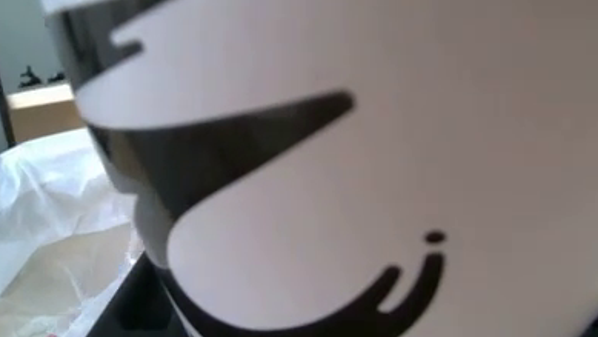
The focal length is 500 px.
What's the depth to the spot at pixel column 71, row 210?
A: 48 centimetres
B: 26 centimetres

A

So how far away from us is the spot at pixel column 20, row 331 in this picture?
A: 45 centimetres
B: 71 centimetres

A

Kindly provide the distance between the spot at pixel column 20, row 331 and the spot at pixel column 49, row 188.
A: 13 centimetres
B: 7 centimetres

A

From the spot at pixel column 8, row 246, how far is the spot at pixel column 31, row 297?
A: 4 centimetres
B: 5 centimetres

B

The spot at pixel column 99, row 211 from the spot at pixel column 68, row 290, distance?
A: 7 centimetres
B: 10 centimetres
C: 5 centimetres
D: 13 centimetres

B

